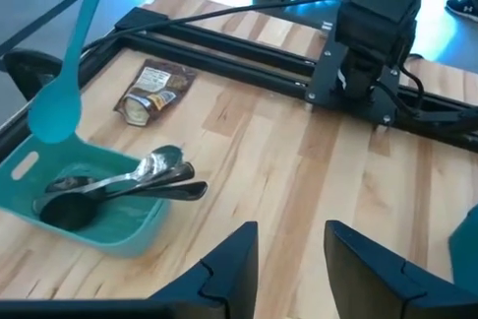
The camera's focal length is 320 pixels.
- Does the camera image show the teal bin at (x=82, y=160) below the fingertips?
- No.
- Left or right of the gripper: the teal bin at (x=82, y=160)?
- Left.
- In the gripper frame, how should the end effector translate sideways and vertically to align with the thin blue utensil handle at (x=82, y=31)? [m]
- Left 0.135 meters, then up 0.077 meters.
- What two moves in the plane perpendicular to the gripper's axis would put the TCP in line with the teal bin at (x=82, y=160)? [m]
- Left 0.224 meters, then down 0.048 meters.
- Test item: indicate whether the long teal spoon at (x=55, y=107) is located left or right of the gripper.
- Left.
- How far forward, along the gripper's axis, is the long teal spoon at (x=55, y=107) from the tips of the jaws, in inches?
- 6.2 inches.
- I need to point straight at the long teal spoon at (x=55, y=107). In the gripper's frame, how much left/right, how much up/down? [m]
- Left 0.179 meters, then up 0.024 meters.
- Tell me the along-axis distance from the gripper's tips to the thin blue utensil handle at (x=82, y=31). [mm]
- 136 millimeters.
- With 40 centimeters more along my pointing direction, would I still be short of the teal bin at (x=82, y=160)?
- No.
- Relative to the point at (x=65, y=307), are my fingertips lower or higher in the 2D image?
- Higher.
